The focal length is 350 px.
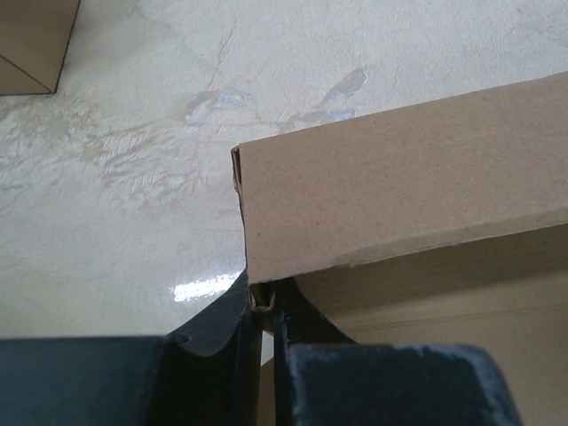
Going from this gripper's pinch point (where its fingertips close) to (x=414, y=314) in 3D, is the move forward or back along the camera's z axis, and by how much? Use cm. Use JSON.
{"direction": "forward", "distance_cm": 2.0}

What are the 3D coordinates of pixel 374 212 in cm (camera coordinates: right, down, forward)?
(2.2, -0.1, 9.0)

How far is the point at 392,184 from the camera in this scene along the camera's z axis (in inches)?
3.67

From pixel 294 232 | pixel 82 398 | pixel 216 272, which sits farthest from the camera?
pixel 216 272

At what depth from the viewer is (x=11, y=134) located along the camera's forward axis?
25.6 centimetres

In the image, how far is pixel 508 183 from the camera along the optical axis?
0.282 feet

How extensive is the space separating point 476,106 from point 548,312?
118 millimetres

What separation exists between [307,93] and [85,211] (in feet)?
0.541

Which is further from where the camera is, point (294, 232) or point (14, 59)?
point (14, 59)

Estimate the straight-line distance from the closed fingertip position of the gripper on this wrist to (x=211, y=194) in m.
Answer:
0.085

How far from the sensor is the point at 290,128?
21.4cm

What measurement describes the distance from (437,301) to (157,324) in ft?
0.506

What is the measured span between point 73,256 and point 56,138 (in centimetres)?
9.1

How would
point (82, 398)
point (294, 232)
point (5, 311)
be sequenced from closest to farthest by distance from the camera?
1. point (82, 398)
2. point (294, 232)
3. point (5, 311)

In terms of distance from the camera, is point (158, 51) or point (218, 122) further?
point (158, 51)

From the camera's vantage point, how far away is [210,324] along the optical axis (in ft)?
0.279

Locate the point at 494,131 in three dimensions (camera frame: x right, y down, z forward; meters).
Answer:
(0.056, -0.023, 0.094)

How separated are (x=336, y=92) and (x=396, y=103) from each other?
3.7cm

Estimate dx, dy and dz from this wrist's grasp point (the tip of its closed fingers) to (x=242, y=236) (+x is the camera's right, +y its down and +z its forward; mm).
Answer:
(-19, -12, 55)

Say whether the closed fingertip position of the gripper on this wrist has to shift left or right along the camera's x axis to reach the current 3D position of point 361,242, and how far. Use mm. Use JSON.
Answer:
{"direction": "right", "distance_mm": 26}

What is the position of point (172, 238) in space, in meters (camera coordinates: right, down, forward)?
(-0.072, 0.014, 0.212)

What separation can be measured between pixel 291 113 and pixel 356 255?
0.151 m

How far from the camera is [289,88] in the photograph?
0.221 metres

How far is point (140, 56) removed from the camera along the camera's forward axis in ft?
0.822

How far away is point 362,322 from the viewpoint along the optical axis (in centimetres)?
17.2

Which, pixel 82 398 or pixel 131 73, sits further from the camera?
pixel 131 73

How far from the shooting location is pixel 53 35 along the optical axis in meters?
0.252
